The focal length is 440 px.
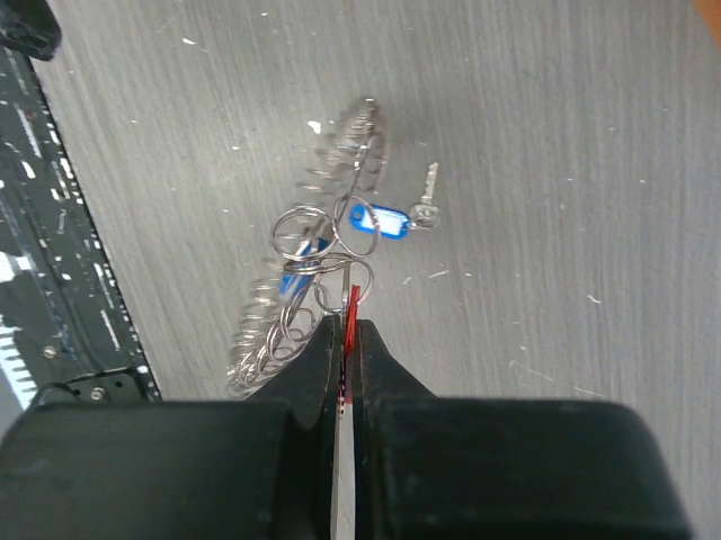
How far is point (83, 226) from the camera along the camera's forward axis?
0.36 m

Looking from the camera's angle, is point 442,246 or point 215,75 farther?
point 442,246

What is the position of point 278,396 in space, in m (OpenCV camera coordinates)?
(-0.014, 0.023, 0.082)

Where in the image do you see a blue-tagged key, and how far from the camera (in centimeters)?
[388,219], 35.3 centimeters

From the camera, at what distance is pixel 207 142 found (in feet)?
1.11

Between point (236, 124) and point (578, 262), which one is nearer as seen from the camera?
point (236, 124)

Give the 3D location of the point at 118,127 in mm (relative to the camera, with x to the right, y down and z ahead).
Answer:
(-179, -112, 333)

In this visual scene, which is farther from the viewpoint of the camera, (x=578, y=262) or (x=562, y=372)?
(x=562, y=372)

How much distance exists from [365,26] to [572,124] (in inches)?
6.76

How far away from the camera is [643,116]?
0.33m

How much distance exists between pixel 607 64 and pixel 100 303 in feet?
1.46

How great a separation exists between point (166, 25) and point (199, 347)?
25.5 cm

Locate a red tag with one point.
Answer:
(353, 308)

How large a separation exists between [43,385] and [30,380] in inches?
0.46

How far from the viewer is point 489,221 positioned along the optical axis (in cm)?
35.8

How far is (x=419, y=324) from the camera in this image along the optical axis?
38.6 cm

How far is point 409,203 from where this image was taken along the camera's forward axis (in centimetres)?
35.3

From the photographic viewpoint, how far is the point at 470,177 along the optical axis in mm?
347

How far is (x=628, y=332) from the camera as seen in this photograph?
1.278 feet
